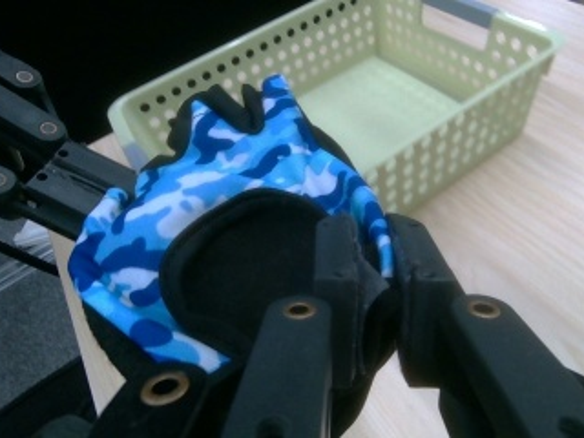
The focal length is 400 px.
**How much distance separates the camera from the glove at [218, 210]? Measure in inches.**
Somewhere near 3.9 inches.

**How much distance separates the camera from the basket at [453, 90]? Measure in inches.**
Somewhere near 14.6 inches.

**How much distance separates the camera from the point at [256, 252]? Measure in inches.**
Somewhere near 3.8 inches.

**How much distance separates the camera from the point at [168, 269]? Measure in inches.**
Somewhere near 3.7 inches.

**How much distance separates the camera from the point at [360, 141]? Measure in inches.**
Somewhere near 14.3 inches.

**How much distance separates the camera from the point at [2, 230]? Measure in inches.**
Somewhere near 56.7 inches.

